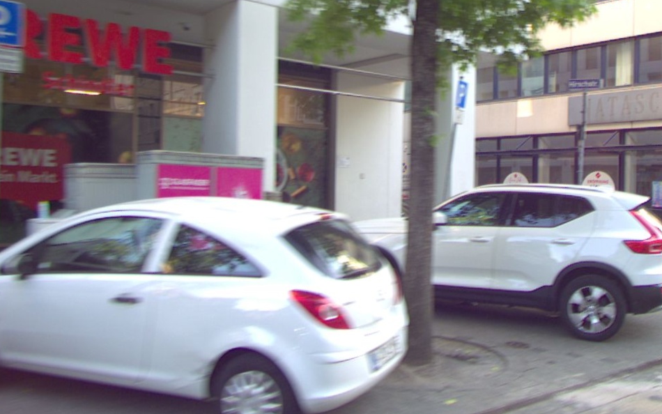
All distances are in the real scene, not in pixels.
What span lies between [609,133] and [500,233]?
20.8 m

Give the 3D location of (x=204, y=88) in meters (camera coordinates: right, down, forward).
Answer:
(-1.76, -1.60, 9.86)

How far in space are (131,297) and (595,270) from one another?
5151mm

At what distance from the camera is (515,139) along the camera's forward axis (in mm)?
30066

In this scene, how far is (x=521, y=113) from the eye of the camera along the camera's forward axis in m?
26.5

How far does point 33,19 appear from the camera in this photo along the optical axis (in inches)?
320

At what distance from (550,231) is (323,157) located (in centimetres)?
739

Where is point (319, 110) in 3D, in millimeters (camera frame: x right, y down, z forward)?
(-226, -1965, 14702)

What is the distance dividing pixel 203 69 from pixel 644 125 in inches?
710

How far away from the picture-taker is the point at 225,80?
9411 mm

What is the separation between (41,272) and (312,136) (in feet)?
30.9

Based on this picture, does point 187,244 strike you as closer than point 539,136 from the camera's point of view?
Yes

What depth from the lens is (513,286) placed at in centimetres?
776

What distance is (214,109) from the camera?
963 cm

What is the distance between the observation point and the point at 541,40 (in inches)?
267

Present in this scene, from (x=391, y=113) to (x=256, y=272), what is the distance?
11.1 meters

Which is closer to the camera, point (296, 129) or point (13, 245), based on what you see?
point (13, 245)

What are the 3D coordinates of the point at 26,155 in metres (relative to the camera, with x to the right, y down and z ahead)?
(-4.71, -0.77, 11.14)

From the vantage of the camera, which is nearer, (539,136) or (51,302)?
(51,302)

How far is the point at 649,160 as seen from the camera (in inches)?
1128

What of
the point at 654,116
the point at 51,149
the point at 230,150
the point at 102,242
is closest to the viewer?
the point at 102,242

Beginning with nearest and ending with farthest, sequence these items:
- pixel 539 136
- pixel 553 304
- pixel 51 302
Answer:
pixel 51 302, pixel 553 304, pixel 539 136

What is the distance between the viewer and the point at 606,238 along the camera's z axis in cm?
736
